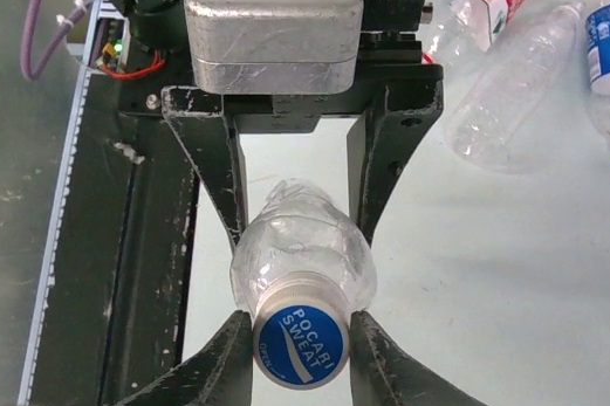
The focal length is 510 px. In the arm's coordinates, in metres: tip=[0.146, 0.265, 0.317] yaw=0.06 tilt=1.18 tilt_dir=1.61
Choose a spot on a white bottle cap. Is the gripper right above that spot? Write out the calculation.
White bottle cap: at (301, 312)
Spot straight below the gripper: (301, 320)
Gap right in the image ~ 0.000 m
Gap up in the image ~ 0.001 m
Image right, in the arm's axes = (cos(yaw), sin(yaw)) = (cos(0.06), sin(0.06)) = (0.998, 0.060)
Image up, in the arm's axes = (-sin(yaw), cos(yaw)) = (-0.060, 0.998)
Move = gap right * image right + gap up * image up = 0.000 * (0.998, 0.060) + 0.001 * (-0.060, 0.998) = (0.000, 0.001) m
Target = tip + move = (0.146, 0.265) + (0.000, 0.001) = (0.146, 0.266) m
Distance to move = sqrt(0.000**2 + 0.001**2) = 0.001 m
Lined up (within 0.02 m)? 0.001 < 0.02, so yes
